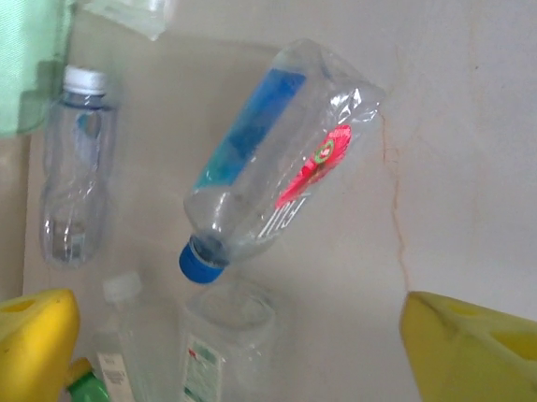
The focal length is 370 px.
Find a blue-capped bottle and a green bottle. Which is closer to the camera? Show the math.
Blue-capped bottle: pixel (300, 122), depth ~ 16.6 cm
Green bottle: pixel (84, 388), depth ~ 35.7 cm
Depths: 16.6 < 35.7
Answer: blue-capped bottle
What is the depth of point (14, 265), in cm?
51.2
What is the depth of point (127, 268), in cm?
34.7
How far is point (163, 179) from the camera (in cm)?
30.1
